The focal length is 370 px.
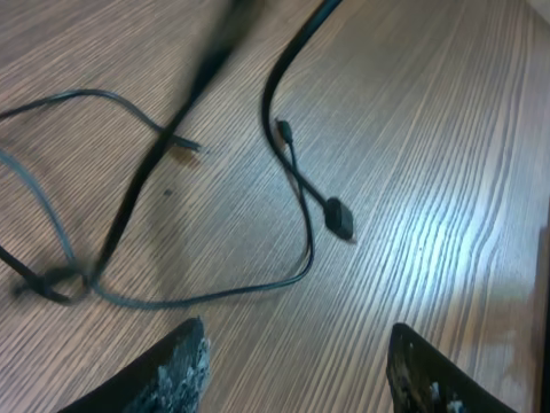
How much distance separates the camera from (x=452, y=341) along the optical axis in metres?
0.309

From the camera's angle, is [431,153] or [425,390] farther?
[431,153]

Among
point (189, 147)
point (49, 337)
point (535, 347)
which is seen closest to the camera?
point (49, 337)

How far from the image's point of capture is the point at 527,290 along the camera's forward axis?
0.371 metres

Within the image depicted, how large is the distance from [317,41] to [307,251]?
221 mm

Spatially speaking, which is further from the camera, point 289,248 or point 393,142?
point 393,142

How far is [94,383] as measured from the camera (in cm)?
20.7

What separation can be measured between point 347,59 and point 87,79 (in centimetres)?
24.6

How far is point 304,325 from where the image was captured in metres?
0.264

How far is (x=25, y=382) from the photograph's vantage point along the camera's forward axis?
0.197m

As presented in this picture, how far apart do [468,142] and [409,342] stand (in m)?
0.404

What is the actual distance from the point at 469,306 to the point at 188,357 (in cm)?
32.3

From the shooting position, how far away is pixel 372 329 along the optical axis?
28.4cm

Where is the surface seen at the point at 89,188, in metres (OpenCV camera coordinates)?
(-0.116, -0.011, 0.242)

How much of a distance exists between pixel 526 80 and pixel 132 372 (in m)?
0.653

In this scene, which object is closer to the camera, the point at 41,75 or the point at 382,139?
the point at 41,75

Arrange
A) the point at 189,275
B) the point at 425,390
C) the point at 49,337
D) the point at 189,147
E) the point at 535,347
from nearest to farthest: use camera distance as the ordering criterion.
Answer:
the point at 425,390 < the point at 49,337 < the point at 189,275 < the point at 189,147 < the point at 535,347

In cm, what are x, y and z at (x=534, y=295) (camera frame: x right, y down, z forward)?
(27.6, 9.5, 37.3)

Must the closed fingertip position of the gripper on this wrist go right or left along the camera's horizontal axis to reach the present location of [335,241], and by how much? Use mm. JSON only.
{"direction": "right", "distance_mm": 43}

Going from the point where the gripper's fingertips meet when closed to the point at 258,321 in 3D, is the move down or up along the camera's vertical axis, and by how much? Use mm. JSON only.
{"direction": "down", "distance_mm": 44}

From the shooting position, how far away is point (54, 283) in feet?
0.711

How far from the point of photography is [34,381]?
19.9 centimetres

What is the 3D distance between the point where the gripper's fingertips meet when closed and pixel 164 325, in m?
0.158

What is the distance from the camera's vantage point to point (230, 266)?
25.9 cm

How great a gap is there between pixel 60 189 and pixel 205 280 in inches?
4.12

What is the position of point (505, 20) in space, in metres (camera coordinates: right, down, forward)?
(0.376, -0.304, 0.574)

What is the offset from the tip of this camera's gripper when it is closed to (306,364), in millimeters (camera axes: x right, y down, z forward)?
(16, 75, 160)
